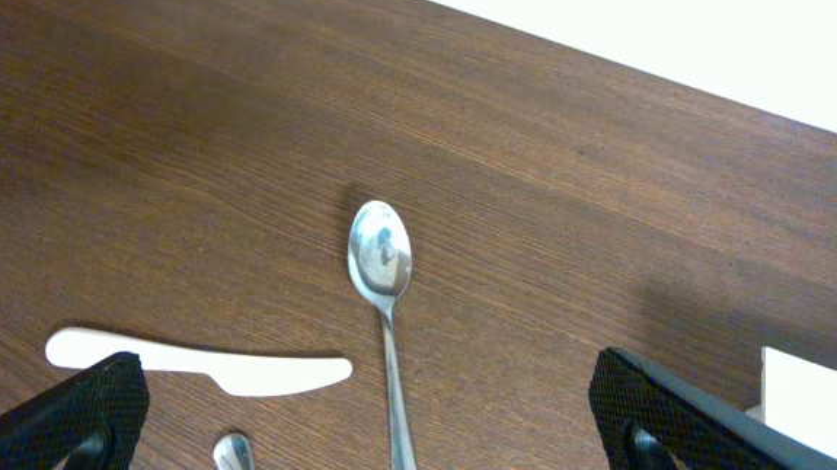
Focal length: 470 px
Q1. From the camera's view, which of left or right makes the statement 'the white knife seen at (x=252, y=376) lies to the ___ of the spoon seen at (x=379, y=242)' untrue?
[A] left
[B] right
A1. B

Q2. If a tool sweeps the white knife seen at (x=252, y=376) rightward in the camera image, does the white knife seen at (x=252, y=376) get closer to the spoon seen at (x=379, y=242)?
[A] yes
[B] no
A2. A

